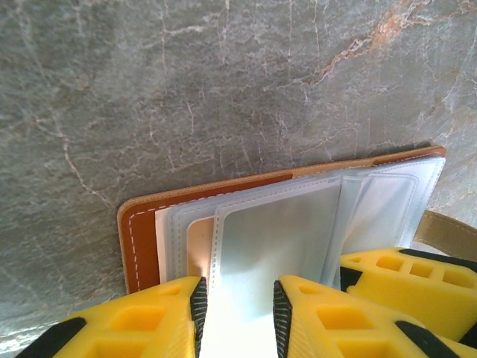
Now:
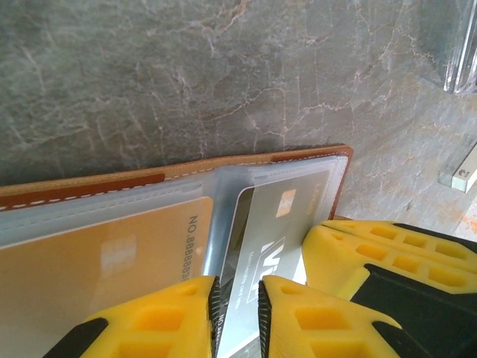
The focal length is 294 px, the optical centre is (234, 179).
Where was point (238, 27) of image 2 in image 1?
[327, 81]
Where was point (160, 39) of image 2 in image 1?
[271, 93]
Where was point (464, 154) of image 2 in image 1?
out of view
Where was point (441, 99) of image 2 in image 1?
out of view
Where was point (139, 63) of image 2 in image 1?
[254, 110]
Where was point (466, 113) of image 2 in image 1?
out of view
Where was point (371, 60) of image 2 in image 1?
[434, 103]
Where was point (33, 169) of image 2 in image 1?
[175, 187]
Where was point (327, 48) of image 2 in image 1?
[396, 94]
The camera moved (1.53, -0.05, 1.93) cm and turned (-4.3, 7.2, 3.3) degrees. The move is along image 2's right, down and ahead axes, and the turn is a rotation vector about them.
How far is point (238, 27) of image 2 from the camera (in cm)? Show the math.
Match in image 1: (327, 81)
Lens distortion: small
Corrected for the turn = (327, 81) rotated by (4.3, -7.2, -3.3) degrees = (283, 55)
Disparity in x = 283 - 238 = 45 px
Pixels from centre = 283 - 234 = 49 px
Depth = (focal length * move right - pixels from centre * move ahead) / disparity = (294 * 1.53 - 49 * 1.93) / 45 = (449.82 - 94.57) / 45 = 355.25 / 45 = 7.9 cm
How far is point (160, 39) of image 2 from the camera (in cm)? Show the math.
Match in image 1: (271, 93)
Lens distortion: small
Corrected for the turn = (271, 93) rotated by (4.3, -7.2, -3.3) degrees = (229, 68)
Disparity in x = 229 - 160 = 69 px
Pixels from centre = 229 - 234 = -5 px
Depth = (focal length * move right - pixels from centre * move ahead) / disparity = (294 * 1.53 - (-5) * 1.93) / 69 = (449.82 - (-9.65)) / 69 = 459.47 / 69 = 6.7 cm
